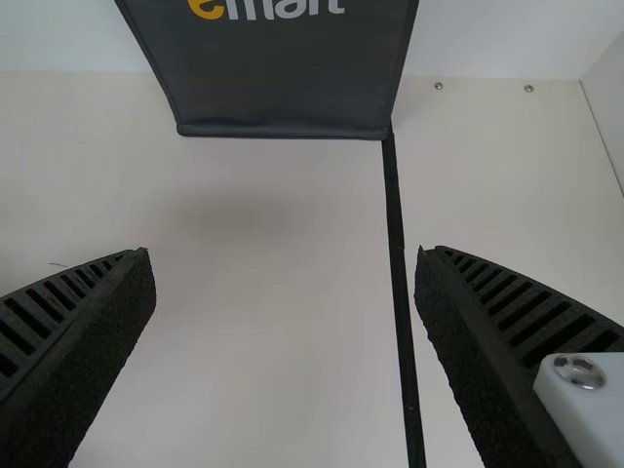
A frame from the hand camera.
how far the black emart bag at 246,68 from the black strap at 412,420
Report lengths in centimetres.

42.0 cm.

